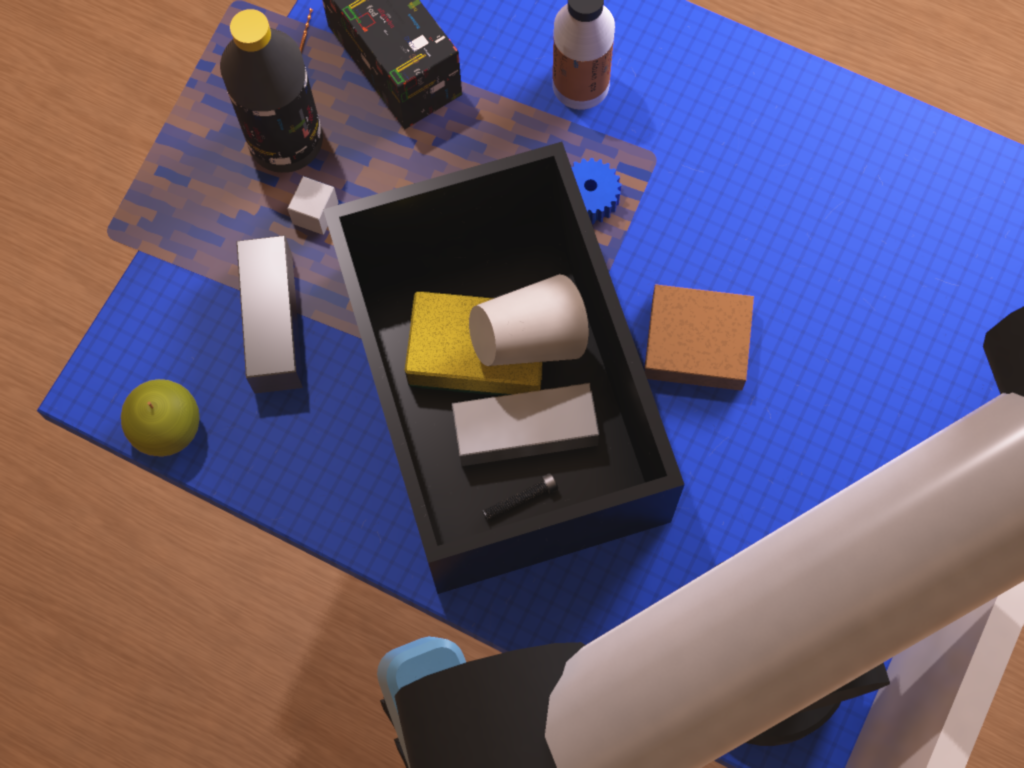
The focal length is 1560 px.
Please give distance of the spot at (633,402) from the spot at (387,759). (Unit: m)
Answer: ~1.00m
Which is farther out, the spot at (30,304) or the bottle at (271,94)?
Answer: The spot at (30,304)
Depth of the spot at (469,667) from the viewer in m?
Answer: ~0.71m
